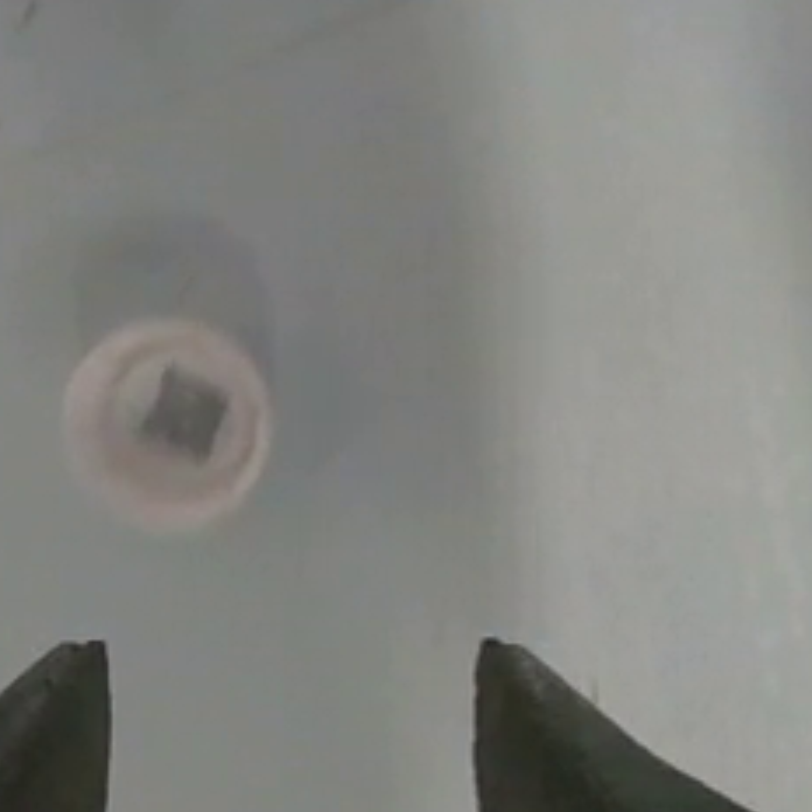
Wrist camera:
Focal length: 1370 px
- Determine the physical width of the white cap.
A: 6.3 cm
B: 3.3 cm
- B
- Checking: how far is the white cap from my camera right now?
A: 21.2 cm
B: 43.0 cm
- A
